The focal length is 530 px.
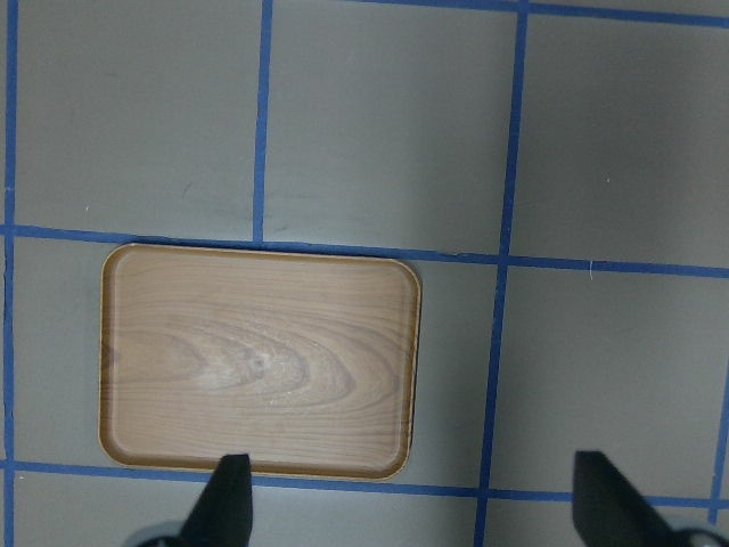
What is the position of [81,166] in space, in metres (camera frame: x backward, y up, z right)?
(-0.513, 0.103, -0.281)

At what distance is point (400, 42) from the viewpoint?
50.5cm

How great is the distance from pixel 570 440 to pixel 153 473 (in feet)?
1.407

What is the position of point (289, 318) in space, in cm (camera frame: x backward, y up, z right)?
(-52.6, -4.6, -7.9)

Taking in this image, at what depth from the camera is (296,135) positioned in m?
0.512

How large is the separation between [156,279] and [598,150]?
453mm

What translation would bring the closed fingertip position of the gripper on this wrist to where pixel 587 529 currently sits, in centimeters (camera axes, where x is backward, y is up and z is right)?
(2.1, -0.9, 4.6)

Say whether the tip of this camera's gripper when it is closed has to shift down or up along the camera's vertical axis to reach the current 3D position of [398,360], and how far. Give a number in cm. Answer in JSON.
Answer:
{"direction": "down", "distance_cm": 3.0}

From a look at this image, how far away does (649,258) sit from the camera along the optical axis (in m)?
0.525

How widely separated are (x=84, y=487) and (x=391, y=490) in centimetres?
31.5

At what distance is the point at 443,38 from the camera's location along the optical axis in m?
0.505

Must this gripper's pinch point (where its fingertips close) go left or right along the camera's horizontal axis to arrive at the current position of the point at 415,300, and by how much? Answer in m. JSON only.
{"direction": "right", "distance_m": 0.034}

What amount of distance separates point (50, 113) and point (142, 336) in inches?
9.21

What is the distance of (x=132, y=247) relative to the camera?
518mm

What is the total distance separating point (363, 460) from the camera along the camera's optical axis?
539 millimetres

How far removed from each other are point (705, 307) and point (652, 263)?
7.2cm

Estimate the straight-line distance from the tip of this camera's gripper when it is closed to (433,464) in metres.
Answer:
0.409

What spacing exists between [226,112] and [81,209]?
0.562ft

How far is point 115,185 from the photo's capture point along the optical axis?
0.514 m

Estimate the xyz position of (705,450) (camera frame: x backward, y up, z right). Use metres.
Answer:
(-0.543, -0.184, 0.348)

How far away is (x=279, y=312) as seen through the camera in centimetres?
52.5

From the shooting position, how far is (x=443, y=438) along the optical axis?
1.768 feet
